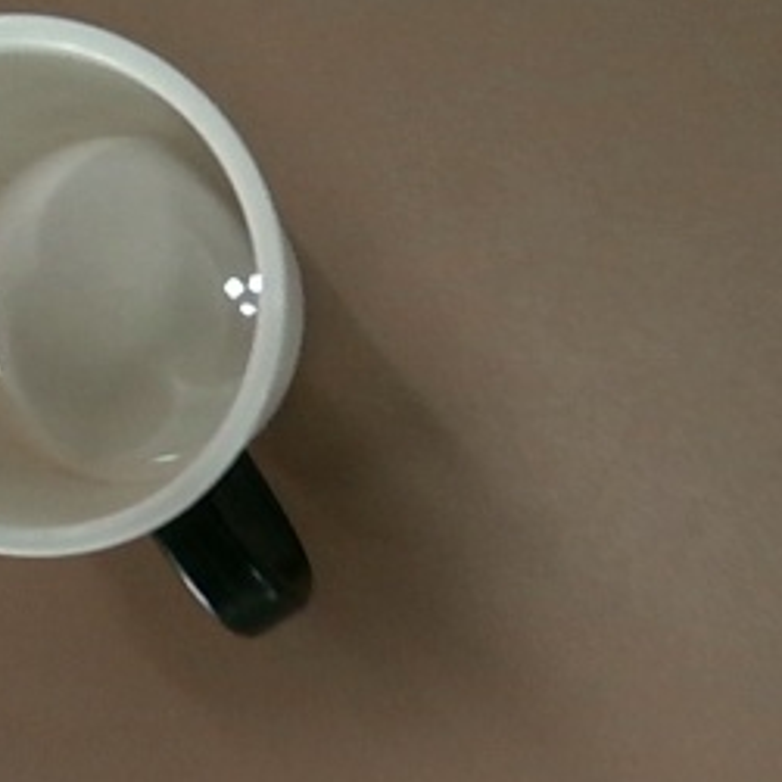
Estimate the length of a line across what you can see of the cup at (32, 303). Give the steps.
True span ≈ 10.2 cm
Endpoints: (22, 15), (41, 557)
Apparent span = √((41 − 22)² + (557 − 15)²) = 542 px
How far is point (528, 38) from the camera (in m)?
0.292
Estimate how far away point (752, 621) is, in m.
0.309
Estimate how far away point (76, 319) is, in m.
0.305
